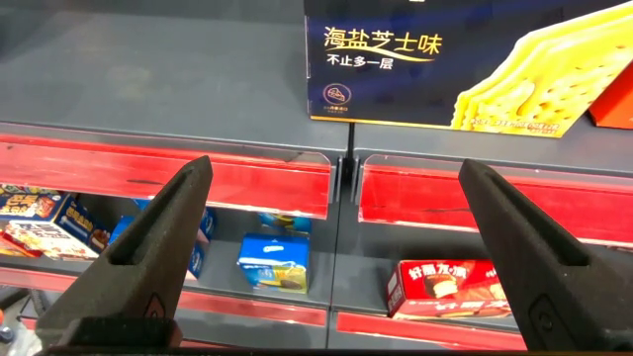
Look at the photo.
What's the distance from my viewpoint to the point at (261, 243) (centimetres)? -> About 46 centimetres.
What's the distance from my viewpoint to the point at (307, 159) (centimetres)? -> About 20 centimetres.
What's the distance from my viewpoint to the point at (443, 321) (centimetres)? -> About 50 centimetres.
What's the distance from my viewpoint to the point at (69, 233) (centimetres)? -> About 49 centimetres.
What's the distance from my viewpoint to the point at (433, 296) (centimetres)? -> About 43 centimetres.
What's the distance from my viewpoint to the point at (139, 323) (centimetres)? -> About 6 centimetres.
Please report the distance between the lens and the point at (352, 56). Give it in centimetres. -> About 17 centimetres.
